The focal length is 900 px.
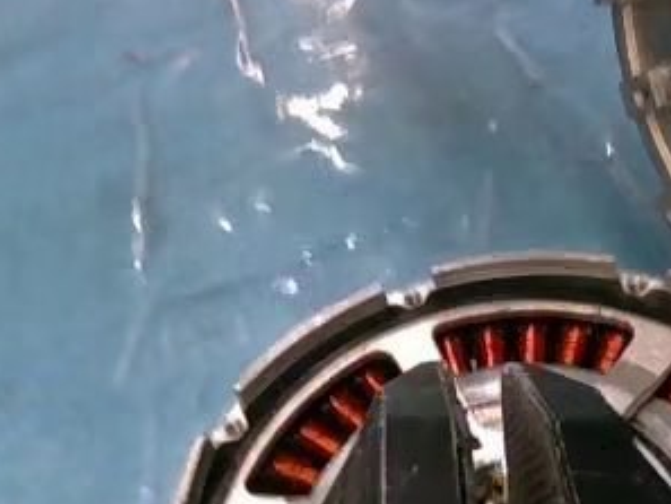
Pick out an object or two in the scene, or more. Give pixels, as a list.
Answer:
- motor housing (337,441)

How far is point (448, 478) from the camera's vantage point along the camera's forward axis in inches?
2.88

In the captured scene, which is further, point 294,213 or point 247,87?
point 247,87

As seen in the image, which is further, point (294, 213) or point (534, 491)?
point (294, 213)

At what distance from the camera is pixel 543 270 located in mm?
117

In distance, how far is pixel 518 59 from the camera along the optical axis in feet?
0.787

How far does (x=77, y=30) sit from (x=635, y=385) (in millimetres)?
267

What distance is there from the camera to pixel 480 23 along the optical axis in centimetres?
25.8

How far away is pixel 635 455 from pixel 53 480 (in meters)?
0.131

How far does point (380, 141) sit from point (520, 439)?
147 millimetres

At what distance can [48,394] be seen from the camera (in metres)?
0.193

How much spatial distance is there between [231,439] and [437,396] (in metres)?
0.034

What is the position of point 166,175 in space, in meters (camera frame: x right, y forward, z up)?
(-0.045, 0.242, 0.020)

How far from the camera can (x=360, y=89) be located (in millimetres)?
249

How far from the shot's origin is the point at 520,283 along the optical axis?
117mm

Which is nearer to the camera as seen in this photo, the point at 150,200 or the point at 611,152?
the point at 611,152

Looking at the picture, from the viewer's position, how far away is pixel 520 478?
86mm

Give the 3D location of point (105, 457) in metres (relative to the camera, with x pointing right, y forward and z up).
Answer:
(-0.045, 0.176, -0.041)
